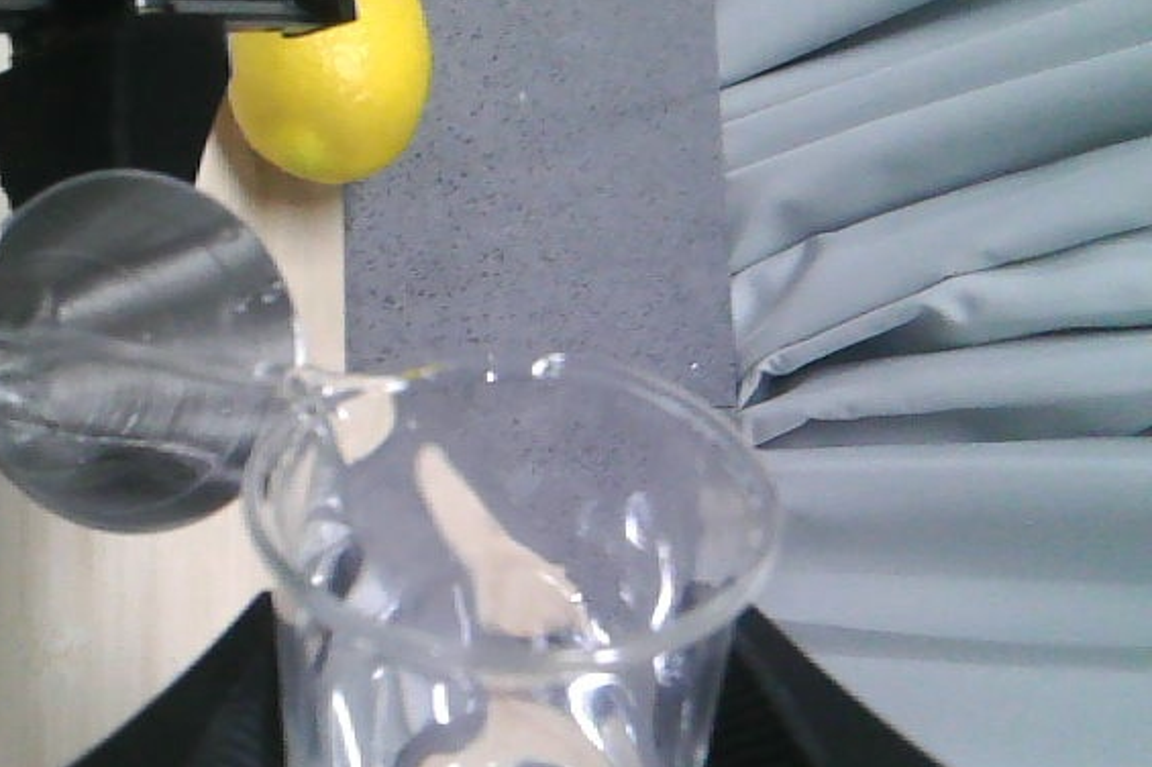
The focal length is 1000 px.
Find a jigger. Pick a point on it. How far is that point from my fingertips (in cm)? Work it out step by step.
Where the fingertips would meet: at (513, 662), depth ≈ 11.7 cm
Jigger: at (123, 374), depth ≈ 14.3 cm
Ahead = object depth − fingertip depth = 14.3 − 11.7 = 2.6 cm
Right of the fingertips ≈ -5.5 cm
Down from the fingertips ≈ -3.4 cm
Total distance = √(ahead² + right² + down²) = √(2.6² + (-5.5)² + (-3.4)²) = 7.0 cm
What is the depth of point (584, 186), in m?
0.522
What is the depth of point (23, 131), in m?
0.163
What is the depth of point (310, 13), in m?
0.194
